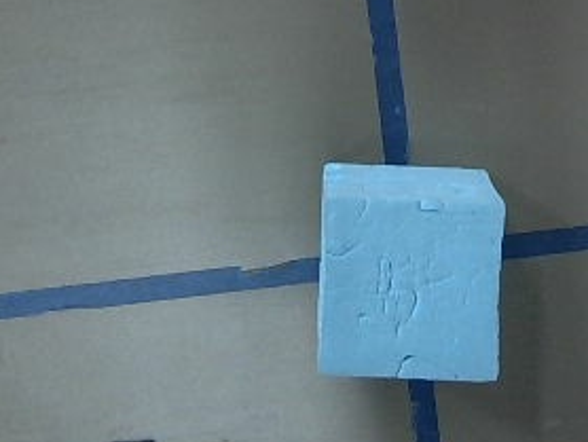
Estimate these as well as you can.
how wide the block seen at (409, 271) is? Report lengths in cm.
5.9
